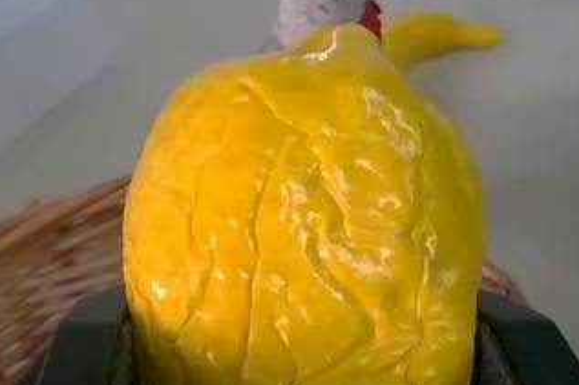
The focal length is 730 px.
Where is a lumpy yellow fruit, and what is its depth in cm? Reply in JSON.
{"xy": [302, 245], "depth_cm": 7.5}
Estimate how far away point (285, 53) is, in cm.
8.7
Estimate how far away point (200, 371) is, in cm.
7.8
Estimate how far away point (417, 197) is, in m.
0.08
